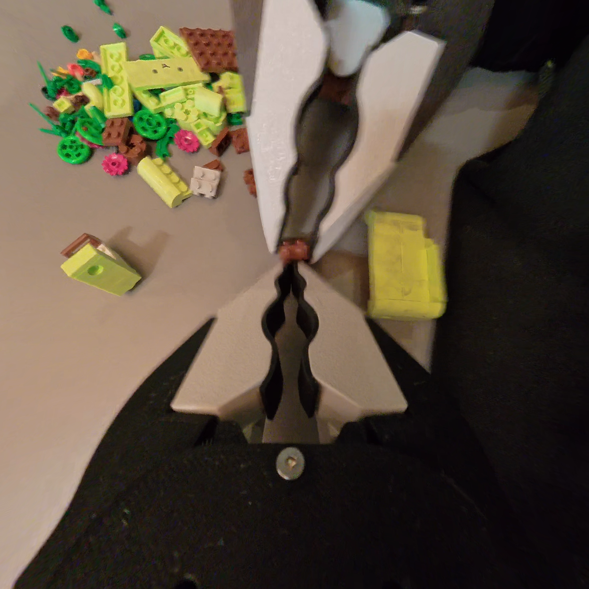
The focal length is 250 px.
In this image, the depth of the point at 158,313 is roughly 15 centimetres.
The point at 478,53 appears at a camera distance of 19 centimetres.
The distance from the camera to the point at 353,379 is 7 centimetres.
